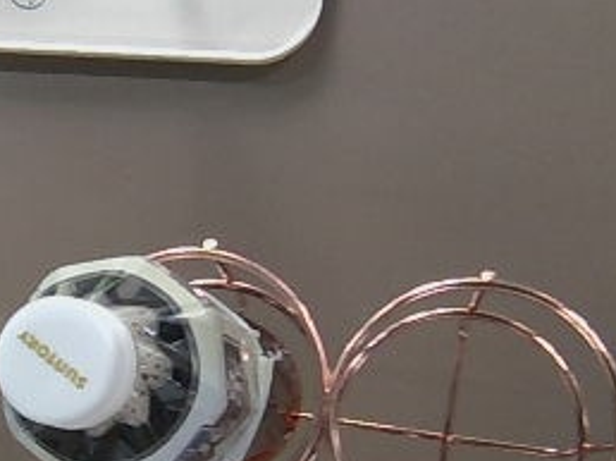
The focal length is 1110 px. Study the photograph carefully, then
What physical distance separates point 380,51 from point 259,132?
77 mm

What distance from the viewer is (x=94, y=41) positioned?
0.63 m

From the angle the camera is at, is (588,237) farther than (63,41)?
No

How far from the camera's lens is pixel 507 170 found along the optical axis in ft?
1.98

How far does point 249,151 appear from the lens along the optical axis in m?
0.62

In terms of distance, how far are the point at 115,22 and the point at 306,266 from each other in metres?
0.18

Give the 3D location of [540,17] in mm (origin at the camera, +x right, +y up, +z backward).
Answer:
(118, 109, -622)

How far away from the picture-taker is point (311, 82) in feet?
2.04

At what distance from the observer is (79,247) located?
2.003 feet

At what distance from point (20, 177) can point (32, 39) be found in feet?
0.26

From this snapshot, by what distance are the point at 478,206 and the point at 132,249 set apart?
184 mm

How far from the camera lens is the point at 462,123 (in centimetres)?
61.2

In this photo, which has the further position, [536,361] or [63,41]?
[63,41]

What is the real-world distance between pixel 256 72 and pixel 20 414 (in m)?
0.36

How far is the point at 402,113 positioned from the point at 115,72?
0.524 ft

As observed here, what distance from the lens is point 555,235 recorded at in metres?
0.60

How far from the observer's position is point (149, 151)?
0.62 metres

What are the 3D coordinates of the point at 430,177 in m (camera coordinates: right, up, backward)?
(0.063, 0.027, -0.607)

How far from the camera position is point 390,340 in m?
0.59

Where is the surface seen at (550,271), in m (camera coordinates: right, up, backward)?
(0.121, -0.022, -0.592)
